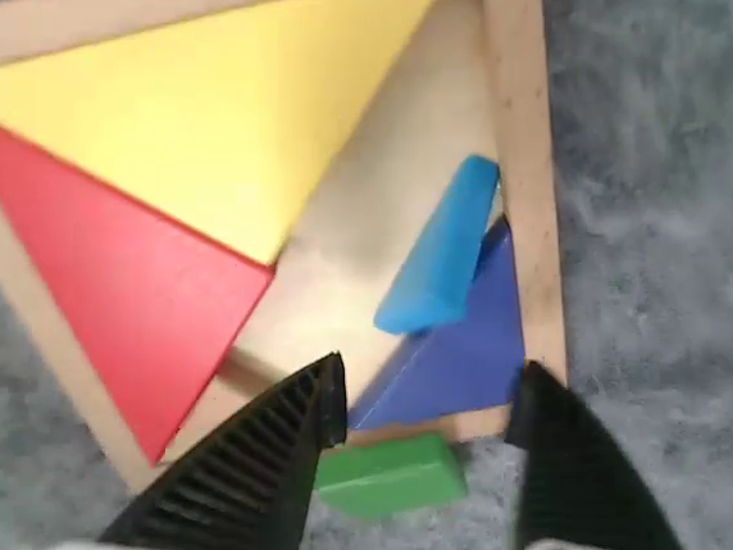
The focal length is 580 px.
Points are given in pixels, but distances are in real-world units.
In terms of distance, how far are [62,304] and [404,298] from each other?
0.280 ft

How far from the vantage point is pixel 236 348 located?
0.16 meters

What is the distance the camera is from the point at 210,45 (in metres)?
0.12

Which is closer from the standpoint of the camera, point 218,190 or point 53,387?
point 218,190

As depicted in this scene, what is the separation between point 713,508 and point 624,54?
0.15m

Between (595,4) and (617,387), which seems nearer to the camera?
(595,4)

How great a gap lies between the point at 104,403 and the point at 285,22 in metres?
0.11

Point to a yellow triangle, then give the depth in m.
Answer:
(214, 104), 0.128 m

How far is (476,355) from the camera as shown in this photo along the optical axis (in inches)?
5.92

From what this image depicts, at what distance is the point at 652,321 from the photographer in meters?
0.15

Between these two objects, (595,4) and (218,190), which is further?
(218,190)

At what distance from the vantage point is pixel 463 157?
13.3 centimetres

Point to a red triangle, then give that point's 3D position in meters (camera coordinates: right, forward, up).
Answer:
[126, 286], at (-0.059, 0.145, -0.003)

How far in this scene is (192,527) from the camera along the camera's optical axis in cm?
8.3

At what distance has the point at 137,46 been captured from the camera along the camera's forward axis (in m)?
0.12

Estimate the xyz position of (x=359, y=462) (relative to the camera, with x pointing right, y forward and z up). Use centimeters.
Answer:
(-0.2, 16.7, -5.4)

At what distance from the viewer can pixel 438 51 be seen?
4.83 inches

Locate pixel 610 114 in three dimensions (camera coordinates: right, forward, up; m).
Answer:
(0.052, 0.123, 0.034)

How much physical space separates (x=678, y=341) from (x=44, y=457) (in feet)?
0.60
